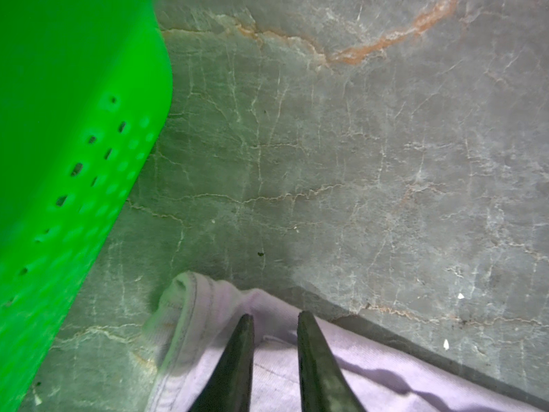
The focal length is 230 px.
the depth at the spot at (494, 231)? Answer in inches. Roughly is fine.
roughly 5 inches
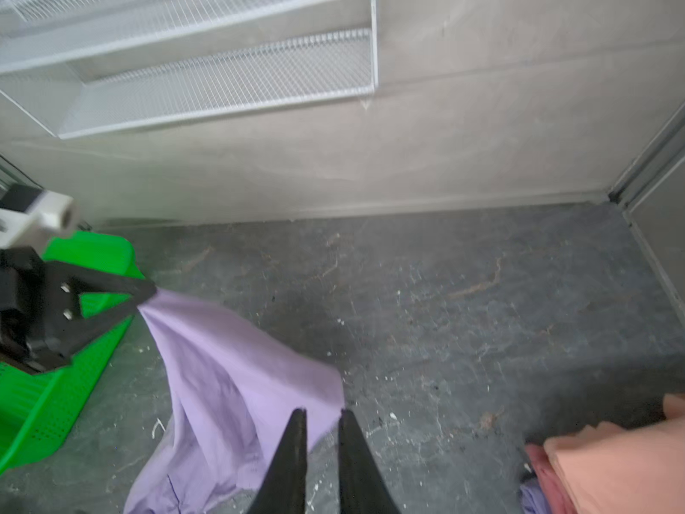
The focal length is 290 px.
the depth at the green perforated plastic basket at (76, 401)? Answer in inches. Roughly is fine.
roughly 17 inches
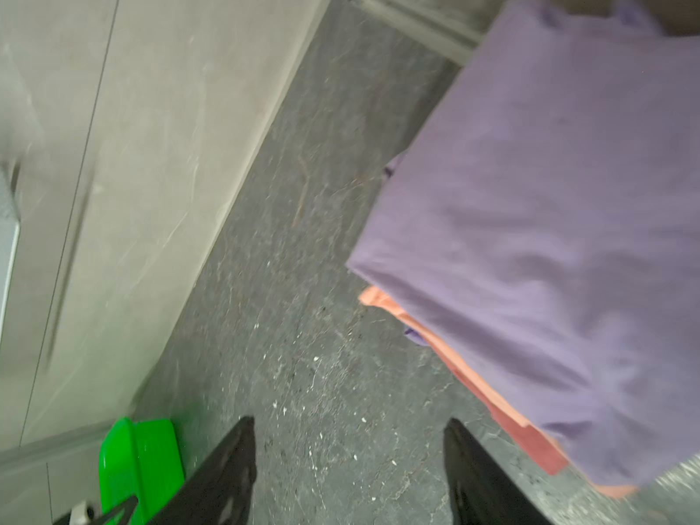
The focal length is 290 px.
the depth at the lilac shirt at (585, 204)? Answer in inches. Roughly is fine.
roughly 6 inches
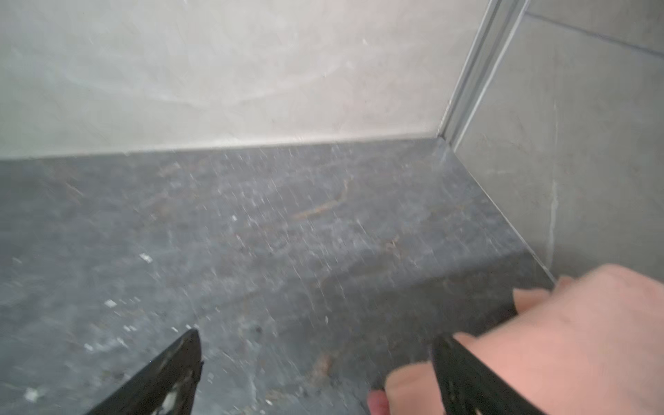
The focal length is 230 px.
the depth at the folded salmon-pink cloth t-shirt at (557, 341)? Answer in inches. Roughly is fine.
roughly 5 inches
